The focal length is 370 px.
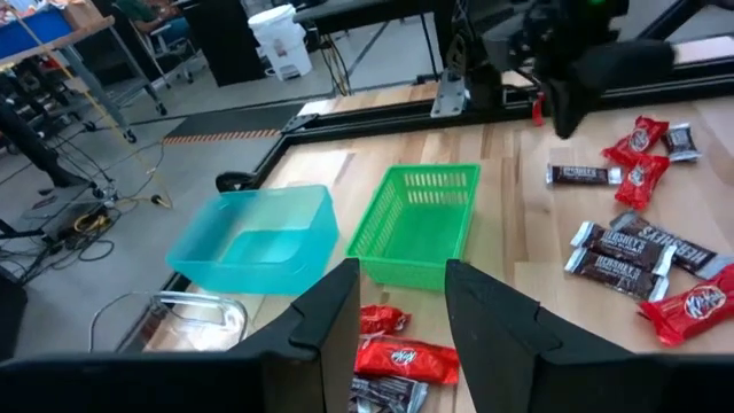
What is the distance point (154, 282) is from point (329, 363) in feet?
7.262

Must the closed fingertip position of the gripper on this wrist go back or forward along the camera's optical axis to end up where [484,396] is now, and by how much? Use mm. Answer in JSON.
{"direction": "back", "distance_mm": 31}

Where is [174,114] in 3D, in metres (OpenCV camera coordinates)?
(-2.122, -1.038, 4.009)

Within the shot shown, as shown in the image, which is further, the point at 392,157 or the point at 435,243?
the point at 392,157

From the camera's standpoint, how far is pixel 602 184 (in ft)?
1.375

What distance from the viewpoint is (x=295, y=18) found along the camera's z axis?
94.8 cm

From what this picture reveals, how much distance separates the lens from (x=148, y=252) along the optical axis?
2.169m

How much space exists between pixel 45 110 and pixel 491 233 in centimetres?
479.7

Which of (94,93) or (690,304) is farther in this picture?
(94,93)

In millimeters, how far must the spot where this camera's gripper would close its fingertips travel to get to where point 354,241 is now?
275

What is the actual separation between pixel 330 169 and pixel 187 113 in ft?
12.796

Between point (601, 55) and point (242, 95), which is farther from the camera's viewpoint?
point (242, 95)

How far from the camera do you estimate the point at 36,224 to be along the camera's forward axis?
2.692m

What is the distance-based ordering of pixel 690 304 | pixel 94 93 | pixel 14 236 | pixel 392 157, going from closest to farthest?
pixel 690 304 → pixel 392 157 → pixel 14 236 → pixel 94 93

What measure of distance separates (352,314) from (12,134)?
12.628 feet

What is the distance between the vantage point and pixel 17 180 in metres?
3.562

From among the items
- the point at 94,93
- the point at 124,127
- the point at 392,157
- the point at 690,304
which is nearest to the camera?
the point at 690,304

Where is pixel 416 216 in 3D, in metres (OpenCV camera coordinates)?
(0.058, 0.008, 0.462)

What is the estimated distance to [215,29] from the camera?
3.822 m

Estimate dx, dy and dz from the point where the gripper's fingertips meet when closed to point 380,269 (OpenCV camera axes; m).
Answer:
(0.000, 0.039, 0.258)

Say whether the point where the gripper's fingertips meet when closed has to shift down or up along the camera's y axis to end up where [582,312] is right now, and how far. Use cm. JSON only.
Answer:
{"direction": "down", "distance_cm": 6.9}

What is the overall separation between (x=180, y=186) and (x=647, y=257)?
289.0cm

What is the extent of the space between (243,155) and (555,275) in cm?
272.2

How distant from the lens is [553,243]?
1.240 feet

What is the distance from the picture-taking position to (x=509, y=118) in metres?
0.568

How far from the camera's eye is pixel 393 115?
658mm

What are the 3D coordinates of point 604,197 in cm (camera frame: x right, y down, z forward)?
(25.6, -1.3, 40.3)
